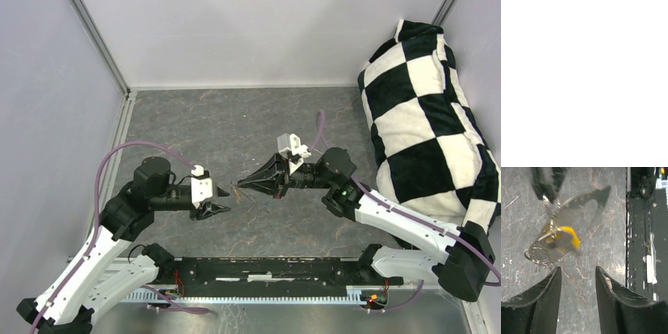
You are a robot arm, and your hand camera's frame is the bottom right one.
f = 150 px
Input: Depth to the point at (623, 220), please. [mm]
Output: About 440 mm.
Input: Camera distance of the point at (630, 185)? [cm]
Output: About 48.2 cm.
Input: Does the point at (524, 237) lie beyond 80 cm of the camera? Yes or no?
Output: No.
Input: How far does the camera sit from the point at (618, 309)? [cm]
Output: About 6.2 cm.
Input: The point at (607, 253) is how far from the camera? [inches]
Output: About 16.2 in.
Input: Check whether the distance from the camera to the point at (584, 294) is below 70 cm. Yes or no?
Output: Yes.
